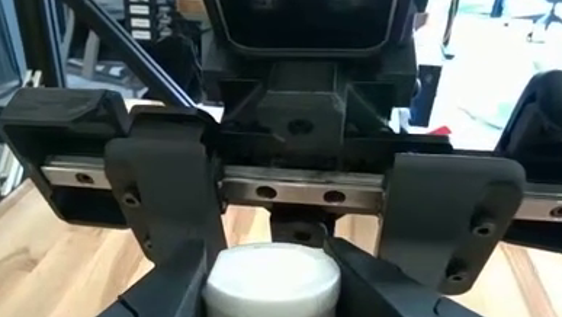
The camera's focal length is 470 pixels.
The distance between the lens and pixel (423,185) is 11.0 centimeters.
Relative to the camera, pixel (294,300) sits at a depth of 8.0 centimeters.
The depth gap between pixel (102,130) and the farther pixel (458,92) is 303.1 centimeters.
The depth at pixel (423,138) is 12.9 centimeters.
The range from the camera to pixel (169,165) is 11.7 centimeters.
Taking depth into account, pixel (466,79) and pixel (423,138) are 347.8 centimeters apart.
